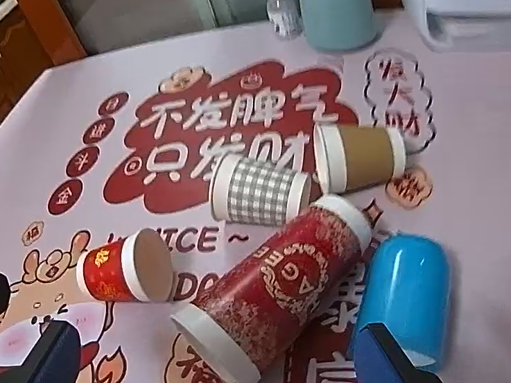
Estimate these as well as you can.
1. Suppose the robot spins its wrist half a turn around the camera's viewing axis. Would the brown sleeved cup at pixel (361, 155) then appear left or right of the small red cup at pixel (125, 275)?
Left
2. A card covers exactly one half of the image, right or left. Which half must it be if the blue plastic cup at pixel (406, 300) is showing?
Left
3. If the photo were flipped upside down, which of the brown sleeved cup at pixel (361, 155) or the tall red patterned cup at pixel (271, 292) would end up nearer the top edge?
The tall red patterned cup
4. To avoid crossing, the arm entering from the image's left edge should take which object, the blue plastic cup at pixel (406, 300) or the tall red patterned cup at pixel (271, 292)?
The tall red patterned cup
